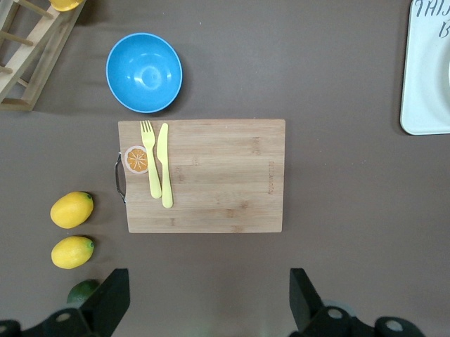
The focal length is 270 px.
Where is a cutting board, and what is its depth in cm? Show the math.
Pixel: (227, 161)
Edge pixels: (125, 176), (283, 176)
Span in the image = 283 - 125 = 158 px
Physical span ≈ 32.3 cm
Distance from the camera = focal length × physical span / span in the image = 270 × 32.3 / 158 = 55.2 cm
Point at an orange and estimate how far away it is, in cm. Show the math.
Pixel: (136, 165)
Edge pixels: (136, 145), (136, 173)
Span in the image = 173 - 145 = 28 px
Physical span ≈ 5.7 cm
Distance from the camera = focal length × physical span / span in the image = 270 × 5.7 / 28 = 55.0 cm
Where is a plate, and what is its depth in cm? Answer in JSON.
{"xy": [425, 100], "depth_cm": 52.9}
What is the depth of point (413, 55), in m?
0.51
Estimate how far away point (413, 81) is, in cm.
52.2
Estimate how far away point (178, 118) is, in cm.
54.5
